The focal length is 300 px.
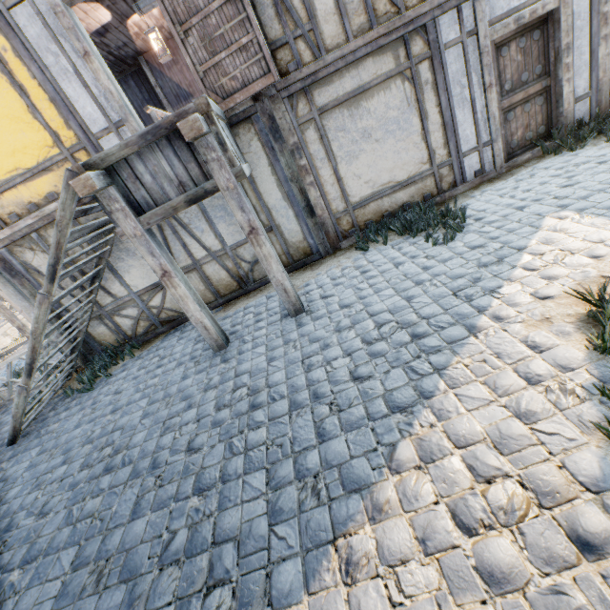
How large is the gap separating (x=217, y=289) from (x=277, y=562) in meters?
5.14

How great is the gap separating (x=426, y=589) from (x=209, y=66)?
21.0ft

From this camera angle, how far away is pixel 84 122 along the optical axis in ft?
16.3

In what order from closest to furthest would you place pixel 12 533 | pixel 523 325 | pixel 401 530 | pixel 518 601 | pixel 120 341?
1. pixel 518 601
2. pixel 401 530
3. pixel 523 325
4. pixel 12 533
5. pixel 120 341

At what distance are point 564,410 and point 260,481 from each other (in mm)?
2397

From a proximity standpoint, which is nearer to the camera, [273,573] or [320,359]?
[273,573]

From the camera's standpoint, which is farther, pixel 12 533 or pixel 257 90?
pixel 257 90

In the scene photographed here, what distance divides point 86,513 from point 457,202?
7.18m

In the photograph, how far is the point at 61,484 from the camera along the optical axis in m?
3.84

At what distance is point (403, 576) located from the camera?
5.77 feet

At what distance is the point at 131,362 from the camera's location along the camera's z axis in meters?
6.18

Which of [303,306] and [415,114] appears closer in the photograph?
[303,306]

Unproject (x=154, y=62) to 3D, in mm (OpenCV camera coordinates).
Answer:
(-4337, -7009, 8812)

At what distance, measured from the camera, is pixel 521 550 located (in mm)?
1642

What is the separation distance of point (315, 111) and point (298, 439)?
5.18m

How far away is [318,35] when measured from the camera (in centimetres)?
480

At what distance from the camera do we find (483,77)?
5.29 meters

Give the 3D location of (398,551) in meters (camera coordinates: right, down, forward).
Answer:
(0.57, 1.50, 1.86)

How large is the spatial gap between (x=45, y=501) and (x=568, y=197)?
792cm

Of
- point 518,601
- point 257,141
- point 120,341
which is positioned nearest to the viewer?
point 518,601

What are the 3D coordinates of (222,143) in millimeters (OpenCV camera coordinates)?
(-1004, -1968, 3715)

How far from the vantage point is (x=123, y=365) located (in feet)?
20.4

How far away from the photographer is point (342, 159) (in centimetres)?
567
